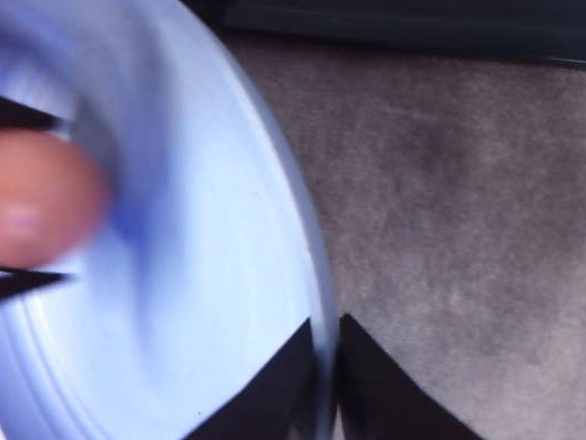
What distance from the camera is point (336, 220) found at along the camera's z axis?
0.22 m

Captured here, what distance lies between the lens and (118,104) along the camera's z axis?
166mm

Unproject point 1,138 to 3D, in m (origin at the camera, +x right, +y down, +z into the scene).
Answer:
(-0.090, -0.025, 0.165)

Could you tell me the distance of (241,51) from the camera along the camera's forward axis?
251mm

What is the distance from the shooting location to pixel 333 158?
0.22 metres

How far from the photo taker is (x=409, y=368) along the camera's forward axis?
196 mm

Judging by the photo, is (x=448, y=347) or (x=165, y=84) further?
(x=448, y=347)

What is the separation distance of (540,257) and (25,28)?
0.18m

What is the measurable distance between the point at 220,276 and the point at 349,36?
4.52 inches

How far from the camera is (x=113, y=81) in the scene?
16.2 cm

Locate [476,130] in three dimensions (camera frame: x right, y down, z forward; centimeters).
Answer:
(6.7, -3.3, 18.1)

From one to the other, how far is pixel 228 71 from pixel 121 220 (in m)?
0.10

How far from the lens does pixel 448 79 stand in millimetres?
188

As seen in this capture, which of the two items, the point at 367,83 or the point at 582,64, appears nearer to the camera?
the point at 582,64

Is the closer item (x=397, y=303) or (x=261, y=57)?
(x=397, y=303)

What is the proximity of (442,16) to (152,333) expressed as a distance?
15.5 centimetres

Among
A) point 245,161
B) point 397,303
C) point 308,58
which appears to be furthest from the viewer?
point 308,58

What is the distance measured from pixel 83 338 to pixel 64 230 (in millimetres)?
59

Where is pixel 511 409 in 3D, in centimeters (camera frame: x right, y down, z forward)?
(7.6, 6.6, 17.3)

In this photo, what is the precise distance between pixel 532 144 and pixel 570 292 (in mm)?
51

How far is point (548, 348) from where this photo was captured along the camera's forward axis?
0.546 feet

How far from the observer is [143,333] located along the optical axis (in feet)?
0.60

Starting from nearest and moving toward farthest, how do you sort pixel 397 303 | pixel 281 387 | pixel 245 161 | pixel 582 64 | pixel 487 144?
1. pixel 281 387
2. pixel 245 161
3. pixel 582 64
4. pixel 487 144
5. pixel 397 303
